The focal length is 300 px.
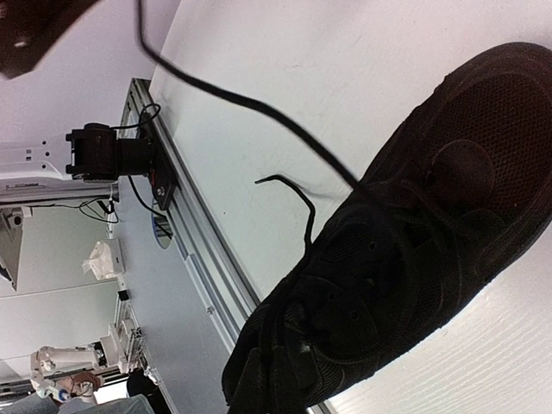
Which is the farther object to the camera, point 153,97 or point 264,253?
point 153,97

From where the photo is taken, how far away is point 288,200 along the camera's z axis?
0.274 m

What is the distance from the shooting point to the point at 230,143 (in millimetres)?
335

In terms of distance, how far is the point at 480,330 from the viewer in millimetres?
149

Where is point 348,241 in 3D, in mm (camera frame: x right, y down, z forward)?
(38, 17, 140)

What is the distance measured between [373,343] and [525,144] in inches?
4.11

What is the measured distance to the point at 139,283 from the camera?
2.072 ft

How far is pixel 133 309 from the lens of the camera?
2.349 ft

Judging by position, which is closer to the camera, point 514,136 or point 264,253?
point 514,136

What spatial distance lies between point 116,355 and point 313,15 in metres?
1.055

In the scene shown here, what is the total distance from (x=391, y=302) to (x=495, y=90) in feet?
0.329

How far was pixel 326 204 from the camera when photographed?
241 millimetres

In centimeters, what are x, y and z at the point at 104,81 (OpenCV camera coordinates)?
(-33.0, -25.2, 49.6)

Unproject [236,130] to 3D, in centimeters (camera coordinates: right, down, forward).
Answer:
(-3.7, -8.6, 32.4)

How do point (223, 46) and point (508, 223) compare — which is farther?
point (223, 46)

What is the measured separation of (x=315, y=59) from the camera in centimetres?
23.4

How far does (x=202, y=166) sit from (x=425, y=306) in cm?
33.2

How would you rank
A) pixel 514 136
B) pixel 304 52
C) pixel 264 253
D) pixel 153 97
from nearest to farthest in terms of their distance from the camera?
pixel 514 136 < pixel 304 52 < pixel 264 253 < pixel 153 97

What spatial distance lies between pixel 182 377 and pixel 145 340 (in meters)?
0.219

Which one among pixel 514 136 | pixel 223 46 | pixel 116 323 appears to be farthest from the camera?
pixel 116 323

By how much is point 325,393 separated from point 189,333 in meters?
0.364

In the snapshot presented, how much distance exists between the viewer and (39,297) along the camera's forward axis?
54.93 inches

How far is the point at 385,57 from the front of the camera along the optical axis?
187 millimetres
